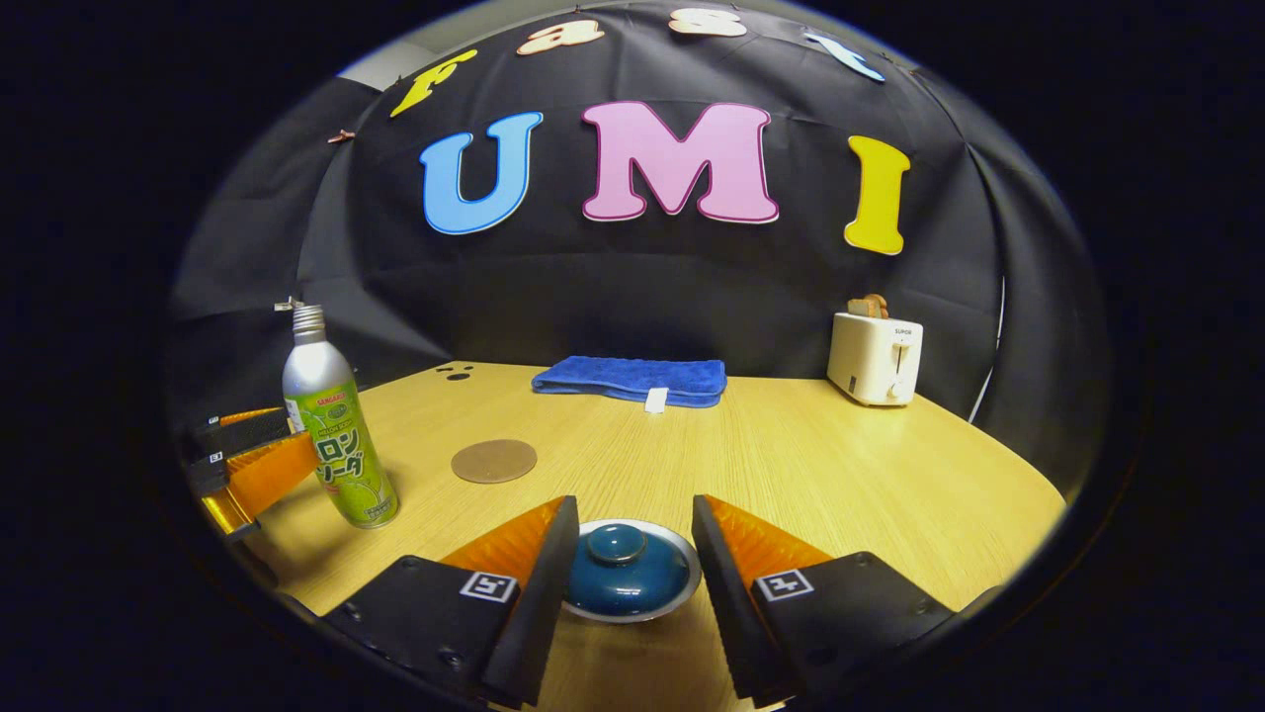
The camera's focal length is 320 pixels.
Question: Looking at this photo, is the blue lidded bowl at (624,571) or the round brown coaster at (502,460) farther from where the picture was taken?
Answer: The round brown coaster

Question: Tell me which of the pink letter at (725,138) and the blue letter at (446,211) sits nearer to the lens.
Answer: The pink letter

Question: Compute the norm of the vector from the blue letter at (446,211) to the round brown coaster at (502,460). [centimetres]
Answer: ~60.5 cm

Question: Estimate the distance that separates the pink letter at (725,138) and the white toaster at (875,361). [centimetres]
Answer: ~53.4 cm

